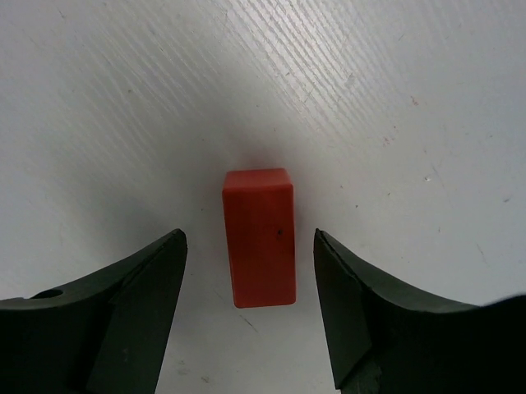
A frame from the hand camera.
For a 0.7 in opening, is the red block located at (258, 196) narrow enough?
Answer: no
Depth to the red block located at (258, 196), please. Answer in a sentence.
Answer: The red block located at (258, 196) sits 5.2 in from the camera.
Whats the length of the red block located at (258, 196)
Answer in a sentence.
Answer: Based on the photo, the length of the red block located at (258, 196) is estimated at 2.5 in.
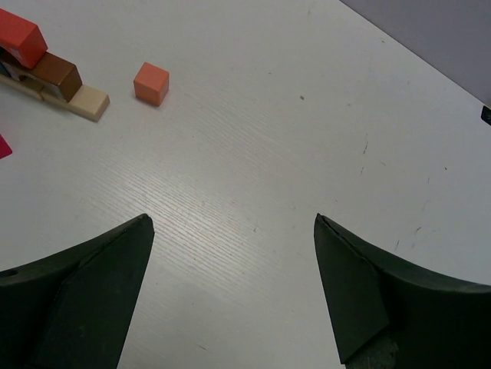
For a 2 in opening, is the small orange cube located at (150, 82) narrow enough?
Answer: yes
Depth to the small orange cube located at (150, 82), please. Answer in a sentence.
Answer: The small orange cube located at (150, 82) sits 12.9 in from the camera.
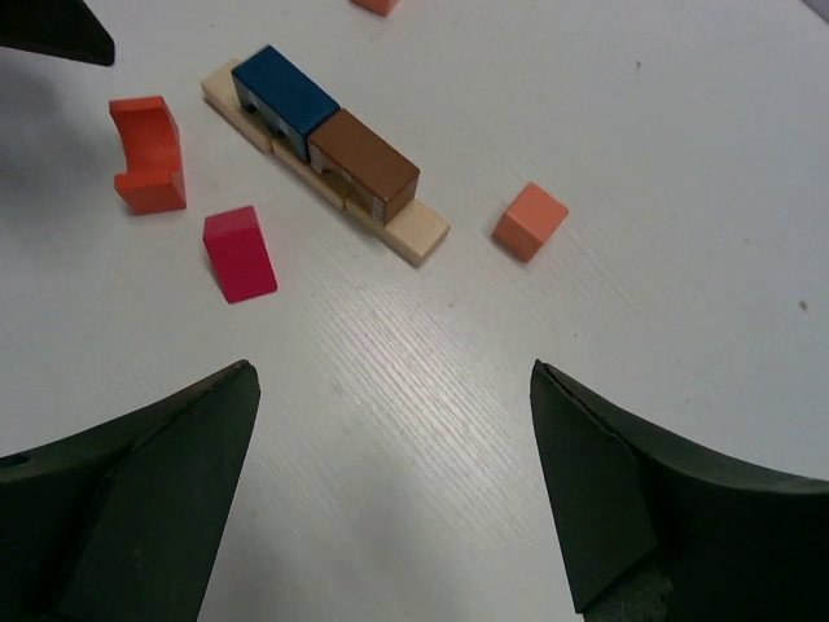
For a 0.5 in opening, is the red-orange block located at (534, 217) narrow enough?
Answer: no
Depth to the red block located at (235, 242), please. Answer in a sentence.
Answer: The red block located at (235, 242) sits 10.9 in from the camera.
